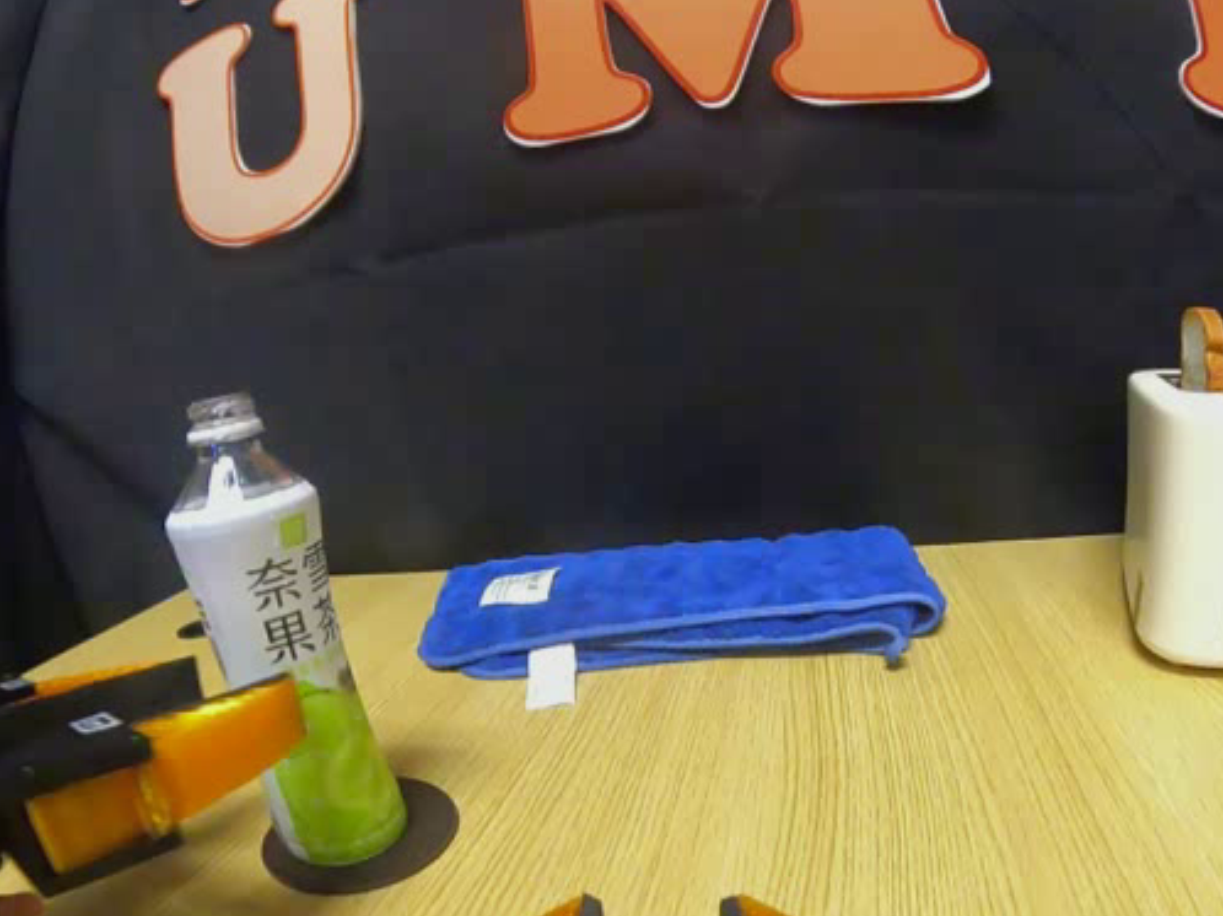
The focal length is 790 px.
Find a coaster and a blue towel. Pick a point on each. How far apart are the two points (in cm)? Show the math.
Coaster: pixel (430, 816), depth ≈ 36.0 cm
Blue towel: pixel (769, 595), depth ≈ 56.2 cm
Difference in the image plane ≈ 22.6 cm
Depth difference = 56.2 - 36.0 = 20.2 cm
Straight-line distance = sqrt(difference in the image plane^2 + depth difference^2) = sqrt(22.6^2 + 20.2^2) = 30.3 cm
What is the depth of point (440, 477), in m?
0.761
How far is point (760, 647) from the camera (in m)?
0.523
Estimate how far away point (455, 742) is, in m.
0.445
